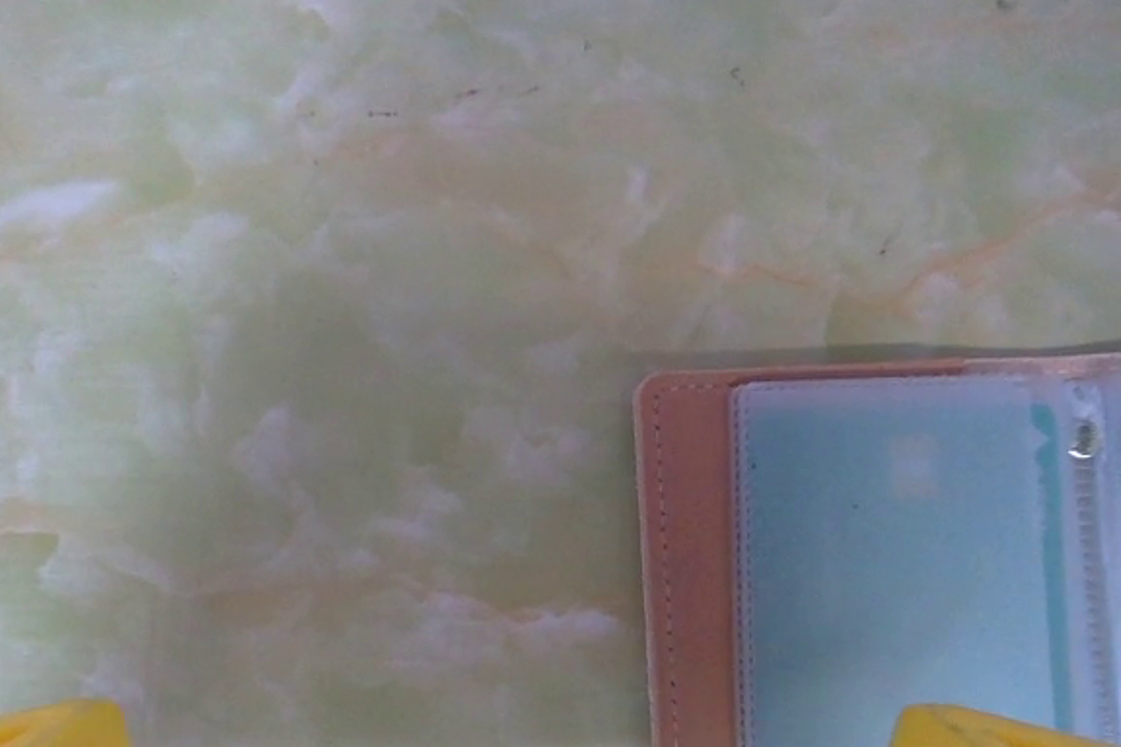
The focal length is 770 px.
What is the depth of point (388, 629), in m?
0.14
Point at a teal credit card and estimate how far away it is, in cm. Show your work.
Pixel: (902, 543)
Edge pixels: (741, 654), (1065, 645)
Size in the image = √((1065 − 741)² + (654 − 645)²) = 324 px
Physical size ≈ 5.6 cm
Depth = focal length × physical size / size in the image = 770 × 5.6 / 324 = 13.3 cm
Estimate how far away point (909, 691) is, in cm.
13.0
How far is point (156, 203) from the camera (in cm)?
14.2
